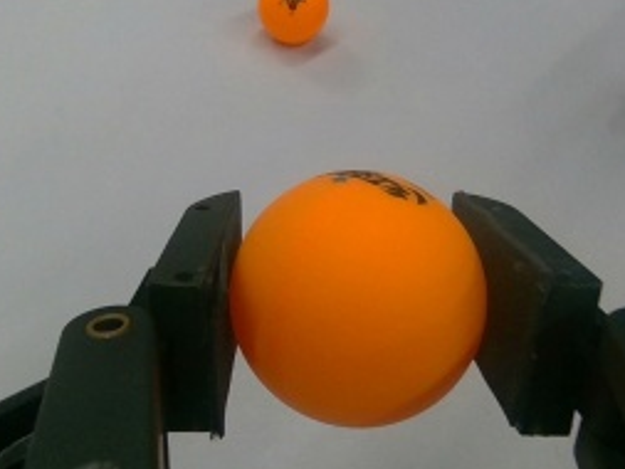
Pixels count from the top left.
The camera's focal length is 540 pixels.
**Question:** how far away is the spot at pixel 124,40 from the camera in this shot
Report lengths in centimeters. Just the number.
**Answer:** 30.1

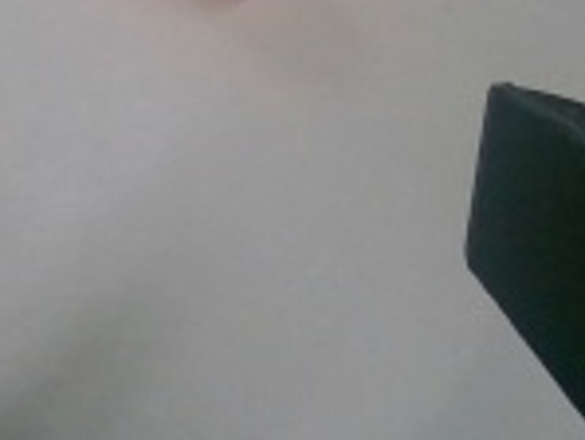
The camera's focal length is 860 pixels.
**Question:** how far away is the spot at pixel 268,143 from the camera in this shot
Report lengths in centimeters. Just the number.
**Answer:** 19.6

